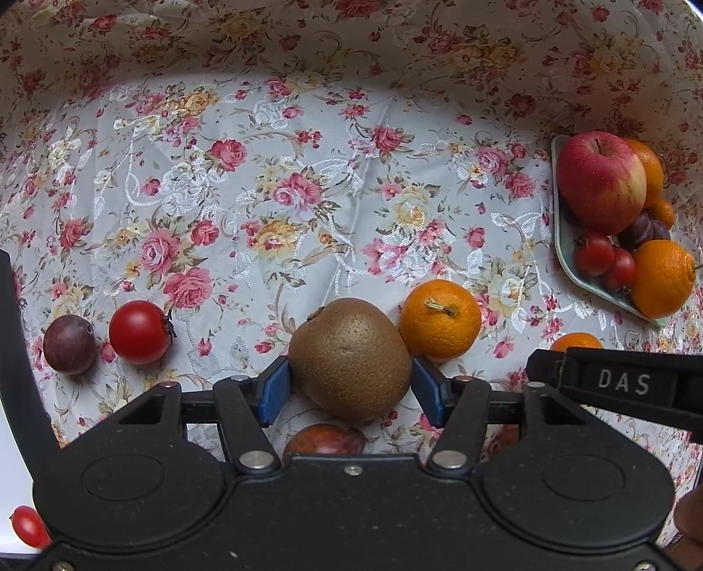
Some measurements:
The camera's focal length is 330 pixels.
i wonder if the brown kiwi is wider than 0.1 m
no
How far is the plate at [567, 237] from the reddish fruit at [325, 439]?
about 0.215 m
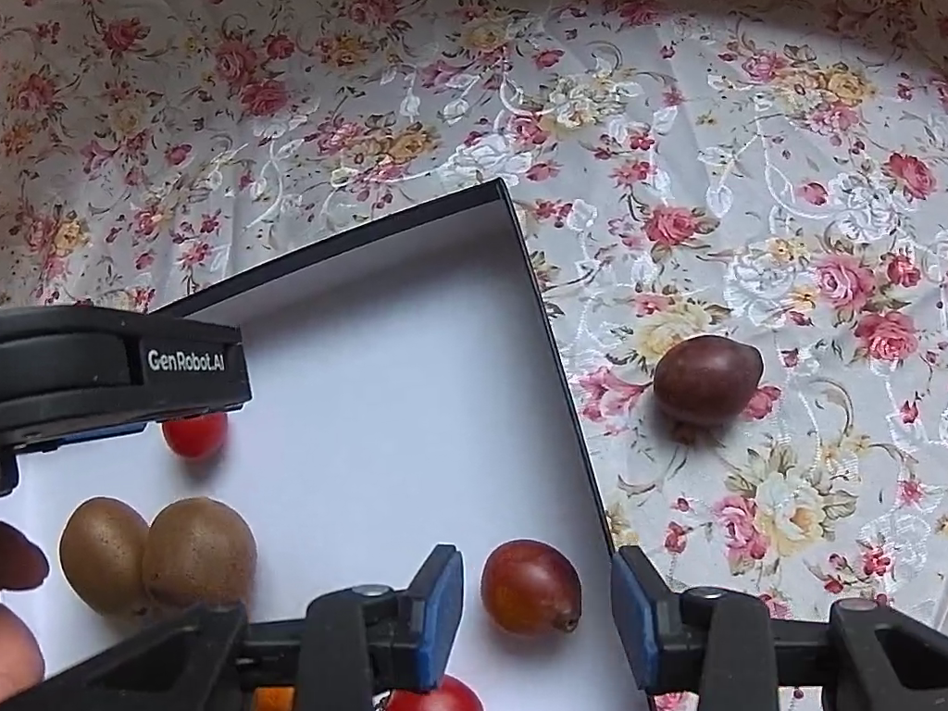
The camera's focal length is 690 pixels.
i wonder if the dark purple fruit is wider than 0.067 m
no
How far is the red cherry tomato at [196, 434] from the dark red plum at [531, 585]?
about 0.164 m
